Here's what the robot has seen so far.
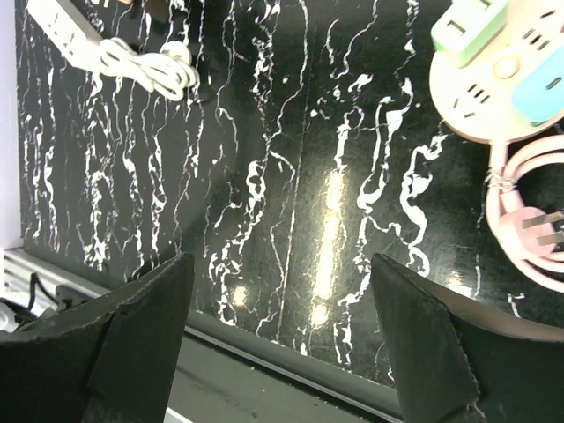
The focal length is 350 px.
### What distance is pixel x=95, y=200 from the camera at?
53.6 cm

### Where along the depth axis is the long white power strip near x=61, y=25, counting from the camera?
48.5 cm

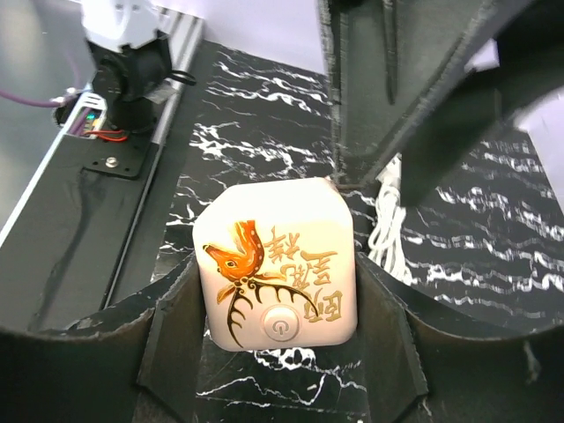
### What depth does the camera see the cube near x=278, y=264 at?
11.8 cm

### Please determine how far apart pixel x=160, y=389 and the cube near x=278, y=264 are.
5.1 cm

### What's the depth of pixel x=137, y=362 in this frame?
7.4 cm

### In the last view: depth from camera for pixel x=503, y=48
16.3 cm

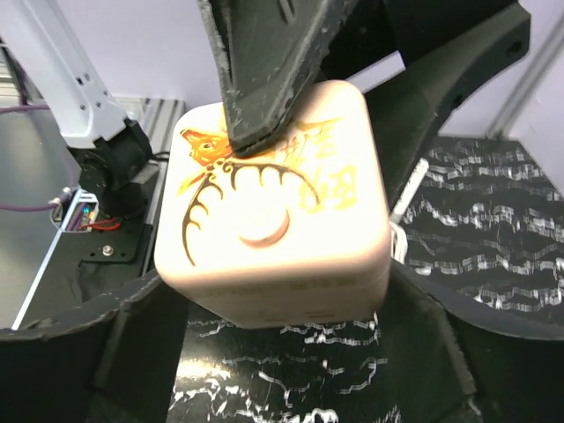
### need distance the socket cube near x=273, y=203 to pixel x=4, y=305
49.1 cm

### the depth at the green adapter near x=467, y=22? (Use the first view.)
20.9 cm

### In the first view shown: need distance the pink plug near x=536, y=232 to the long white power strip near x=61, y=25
62.0 cm

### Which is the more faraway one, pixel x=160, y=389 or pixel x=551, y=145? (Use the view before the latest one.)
Pixel x=551, y=145

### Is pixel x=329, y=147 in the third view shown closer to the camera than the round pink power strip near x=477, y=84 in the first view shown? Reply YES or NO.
YES

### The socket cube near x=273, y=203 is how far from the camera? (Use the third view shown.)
7.7 cm

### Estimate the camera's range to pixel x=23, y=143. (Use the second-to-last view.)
44.7 cm

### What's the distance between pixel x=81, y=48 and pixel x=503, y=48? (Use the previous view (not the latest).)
62.0 cm

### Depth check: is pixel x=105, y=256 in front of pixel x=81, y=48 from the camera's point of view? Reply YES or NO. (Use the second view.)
YES

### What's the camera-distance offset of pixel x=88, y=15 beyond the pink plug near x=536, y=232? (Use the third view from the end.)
26.0 cm

